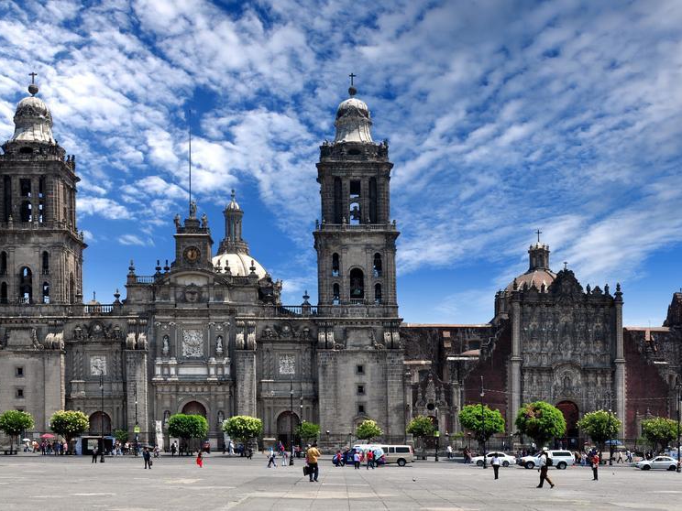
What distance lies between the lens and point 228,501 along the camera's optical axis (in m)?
32.5

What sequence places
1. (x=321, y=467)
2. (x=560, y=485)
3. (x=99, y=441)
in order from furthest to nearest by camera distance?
(x=99, y=441)
(x=321, y=467)
(x=560, y=485)

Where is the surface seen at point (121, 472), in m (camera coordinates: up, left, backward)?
(-11.49, 11.58, -52.95)

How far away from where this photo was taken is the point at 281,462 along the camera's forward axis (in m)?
70.4

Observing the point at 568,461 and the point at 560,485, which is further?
the point at 568,461

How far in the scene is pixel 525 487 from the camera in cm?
4308

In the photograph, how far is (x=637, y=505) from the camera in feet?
107

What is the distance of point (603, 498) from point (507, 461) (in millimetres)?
35729

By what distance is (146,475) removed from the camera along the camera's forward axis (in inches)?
1977

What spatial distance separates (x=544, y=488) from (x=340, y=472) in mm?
16818

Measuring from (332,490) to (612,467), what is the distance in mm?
38336

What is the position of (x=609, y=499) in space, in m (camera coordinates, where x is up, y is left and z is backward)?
(-8.80, -9.66, -35.97)

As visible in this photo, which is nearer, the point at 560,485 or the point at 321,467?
the point at 560,485

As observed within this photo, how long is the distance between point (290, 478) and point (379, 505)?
1789 cm

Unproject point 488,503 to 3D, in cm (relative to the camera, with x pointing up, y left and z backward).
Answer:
(-813, -482, -3277)

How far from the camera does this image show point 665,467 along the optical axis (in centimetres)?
6736

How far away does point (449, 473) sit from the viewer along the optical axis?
187 feet

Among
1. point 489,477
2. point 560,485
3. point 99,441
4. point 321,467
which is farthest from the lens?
point 99,441

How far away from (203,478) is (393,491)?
40.2 feet

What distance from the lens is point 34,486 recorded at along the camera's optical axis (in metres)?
39.8

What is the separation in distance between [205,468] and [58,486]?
67.7 ft

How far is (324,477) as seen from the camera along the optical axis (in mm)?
50071

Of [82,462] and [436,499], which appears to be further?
[82,462]
